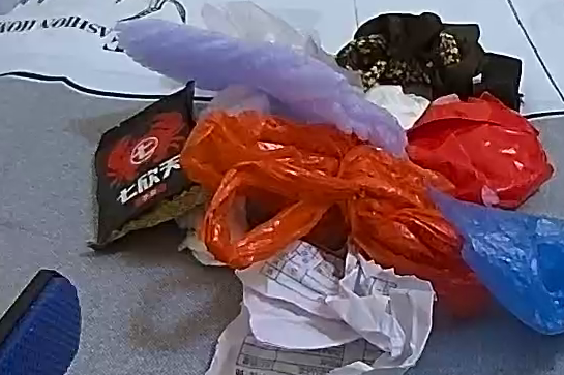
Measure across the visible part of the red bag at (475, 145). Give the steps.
Physical size ≈ 7.3 cm
Edge pixels: (428, 105), (533, 195)
Size in pixels = √((533 − 428)² + (195 − 105)²) = 138 px
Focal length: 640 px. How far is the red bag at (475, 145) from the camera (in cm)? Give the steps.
Distance from the camera = focal length × physical size ÷ size in pixels = 640 × 7.3 ÷ 138 = 33.9 cm
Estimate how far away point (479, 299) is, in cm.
25.0
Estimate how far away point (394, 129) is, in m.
0.288
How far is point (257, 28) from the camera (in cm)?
33.4
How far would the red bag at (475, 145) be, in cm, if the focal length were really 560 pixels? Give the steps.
Distance from the camera = focal length × physical size ÷ size in pixels = 560 × 7.3 ÷ 138 = 29.6 cm
